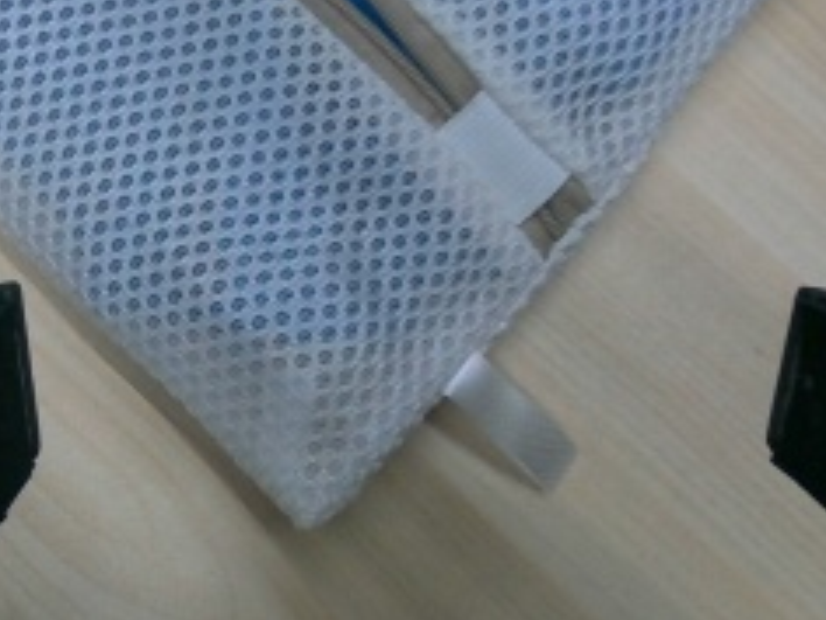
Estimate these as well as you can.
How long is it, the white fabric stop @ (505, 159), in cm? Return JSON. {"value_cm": 2.5}
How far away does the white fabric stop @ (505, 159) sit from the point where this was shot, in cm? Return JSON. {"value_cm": 15.7}
